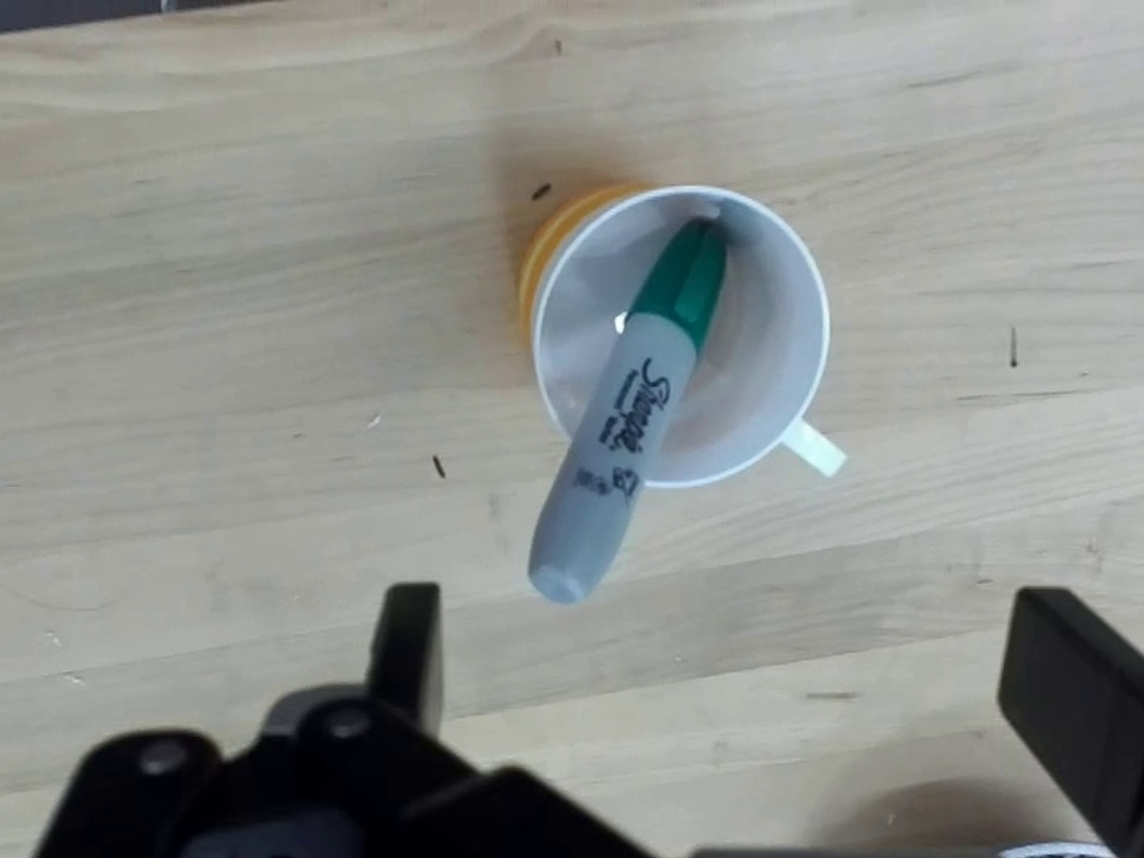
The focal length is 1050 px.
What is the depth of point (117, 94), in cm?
29.5
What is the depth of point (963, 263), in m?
0.34
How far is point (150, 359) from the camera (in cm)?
32.3
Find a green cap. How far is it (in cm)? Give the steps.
Position in the image: (684, 286)
Edges: (657, 260), (719, 294)
Apparent size = sqrt((719 - 657)^2 + (294 - 260)^2) = 71 px
Actual size ≈ 1.9 cm
Depth = focal length * actual size / apparent size = 1050 * 1.9 / 71 = 28.1 cm
